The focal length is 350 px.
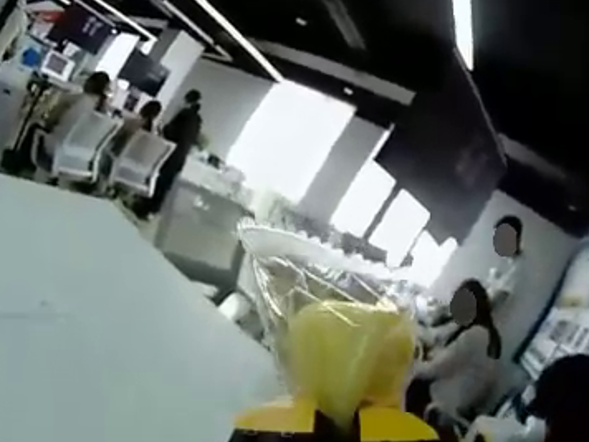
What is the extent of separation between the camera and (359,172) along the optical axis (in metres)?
4.614

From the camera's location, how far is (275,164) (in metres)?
5.068

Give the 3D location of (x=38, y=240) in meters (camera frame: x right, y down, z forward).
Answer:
(-0.556, 0.037, 0.606)

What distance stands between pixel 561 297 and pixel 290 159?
154.68 inches

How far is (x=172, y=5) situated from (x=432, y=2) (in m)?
4.110

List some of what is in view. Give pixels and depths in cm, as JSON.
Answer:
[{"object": "bagged block", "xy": [344, 350], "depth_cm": 11.5}]

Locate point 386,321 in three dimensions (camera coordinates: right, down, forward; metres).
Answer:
(0.033, 0.037, 0.122)

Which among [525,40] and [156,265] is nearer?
[156,265]

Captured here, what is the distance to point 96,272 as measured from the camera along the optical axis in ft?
2.197

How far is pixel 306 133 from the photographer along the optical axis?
499.9 cm

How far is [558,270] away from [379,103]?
3.134m

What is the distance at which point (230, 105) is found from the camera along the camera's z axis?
5505mm

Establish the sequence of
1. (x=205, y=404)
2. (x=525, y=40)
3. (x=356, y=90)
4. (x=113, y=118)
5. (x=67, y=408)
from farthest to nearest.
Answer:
(x=356, y=90) > (x=113, y=118) > (x=525, y=40) > (x=205, y=404) > (x=67, y=408)

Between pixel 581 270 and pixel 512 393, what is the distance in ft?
7.435

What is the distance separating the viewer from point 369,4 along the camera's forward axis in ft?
8.605

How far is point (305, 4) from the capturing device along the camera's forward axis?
3138 mm

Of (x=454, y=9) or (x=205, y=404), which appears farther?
(x=454, y=9)

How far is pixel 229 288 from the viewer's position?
4.915 ft
